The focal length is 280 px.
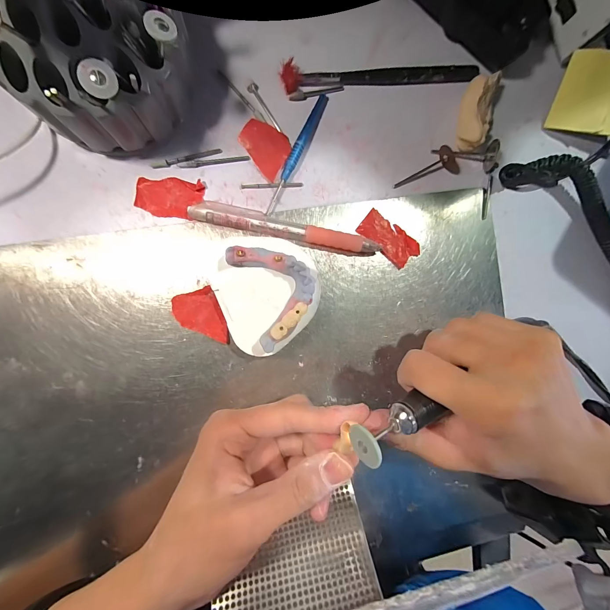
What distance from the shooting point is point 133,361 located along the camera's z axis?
18.8 centimetres

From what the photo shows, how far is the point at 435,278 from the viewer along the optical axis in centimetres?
21.7

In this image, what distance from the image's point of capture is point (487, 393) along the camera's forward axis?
0.130 meters

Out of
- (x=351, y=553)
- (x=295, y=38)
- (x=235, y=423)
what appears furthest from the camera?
(x=295, y=38)

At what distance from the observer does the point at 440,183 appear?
0.218 meters

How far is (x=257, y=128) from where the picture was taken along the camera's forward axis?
197 millimetres

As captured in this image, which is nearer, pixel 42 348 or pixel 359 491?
pixel 42 348

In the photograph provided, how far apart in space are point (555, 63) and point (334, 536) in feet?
1.280

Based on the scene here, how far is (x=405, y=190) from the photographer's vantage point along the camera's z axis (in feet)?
0.704

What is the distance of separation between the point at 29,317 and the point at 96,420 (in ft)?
0.260

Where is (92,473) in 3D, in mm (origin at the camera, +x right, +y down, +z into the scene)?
(-142, 113, 187)

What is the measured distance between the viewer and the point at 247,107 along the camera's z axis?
198 millimetres

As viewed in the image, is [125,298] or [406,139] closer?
[125,298]

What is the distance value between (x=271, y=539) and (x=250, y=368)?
0.357 feet

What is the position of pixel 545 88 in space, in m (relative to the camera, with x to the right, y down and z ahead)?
(0.194, -0.175, 0.226)

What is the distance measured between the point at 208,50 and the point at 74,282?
7.15 inches

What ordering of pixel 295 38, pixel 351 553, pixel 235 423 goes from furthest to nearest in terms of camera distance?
pixel 295 38 → pixel 351 553 → pixel 235 423

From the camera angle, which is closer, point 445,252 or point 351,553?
point 351,553

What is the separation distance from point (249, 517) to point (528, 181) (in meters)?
0.290

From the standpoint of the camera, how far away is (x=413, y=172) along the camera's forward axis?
0.214m

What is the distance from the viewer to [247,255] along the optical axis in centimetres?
17.7

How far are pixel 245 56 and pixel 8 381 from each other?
271mm

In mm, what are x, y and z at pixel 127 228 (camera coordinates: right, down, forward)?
(-121, -52, 190)
